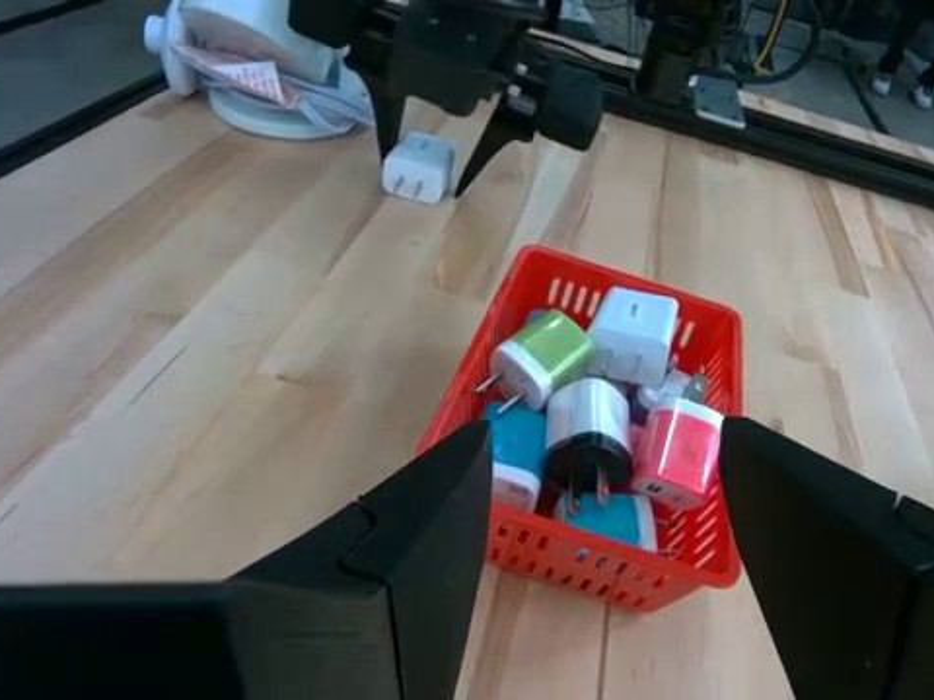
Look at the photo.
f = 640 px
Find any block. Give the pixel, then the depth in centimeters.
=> (419, 170), 41 cm
